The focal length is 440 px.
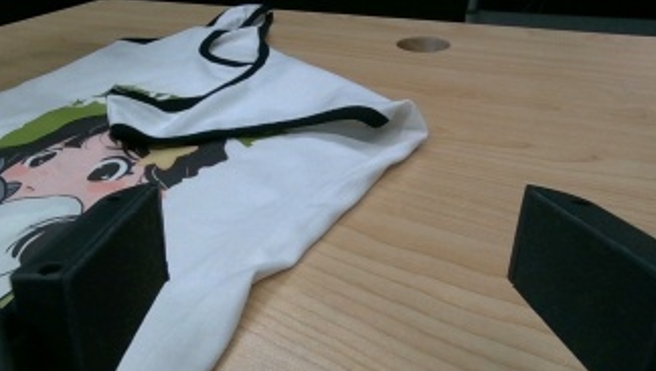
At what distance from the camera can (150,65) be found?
1.279 ft

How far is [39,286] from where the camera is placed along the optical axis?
0.06m

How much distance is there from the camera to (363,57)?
0.40 m

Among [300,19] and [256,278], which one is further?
[300,19]

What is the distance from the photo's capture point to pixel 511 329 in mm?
157

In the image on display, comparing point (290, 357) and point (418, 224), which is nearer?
point (290, 357)

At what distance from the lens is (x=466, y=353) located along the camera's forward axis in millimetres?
149

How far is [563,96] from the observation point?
0.31 m

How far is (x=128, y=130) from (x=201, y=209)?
0.09 meters

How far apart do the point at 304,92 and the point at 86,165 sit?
0.15m

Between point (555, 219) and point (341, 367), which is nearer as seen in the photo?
point (555, 219)

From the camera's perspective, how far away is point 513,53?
1.279 ft

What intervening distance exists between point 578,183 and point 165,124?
240 mm

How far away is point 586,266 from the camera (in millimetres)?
81

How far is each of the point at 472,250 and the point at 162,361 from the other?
0.13 meters

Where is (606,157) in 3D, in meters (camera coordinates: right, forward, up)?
(0.150, 0.248, 0.016)

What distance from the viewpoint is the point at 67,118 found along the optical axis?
1.000ft

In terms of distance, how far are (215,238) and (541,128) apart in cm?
20.6

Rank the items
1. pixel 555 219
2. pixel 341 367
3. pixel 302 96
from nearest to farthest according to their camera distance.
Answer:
pixel 555 219 < pixel 341 367 < pixel 302 96

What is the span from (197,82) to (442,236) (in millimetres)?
247

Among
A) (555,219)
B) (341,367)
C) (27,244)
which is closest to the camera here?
(555,219)

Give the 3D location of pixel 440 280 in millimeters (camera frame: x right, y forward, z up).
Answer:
(43, 176, -37)

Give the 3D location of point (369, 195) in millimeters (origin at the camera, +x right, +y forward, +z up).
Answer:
(20, 224, -5)
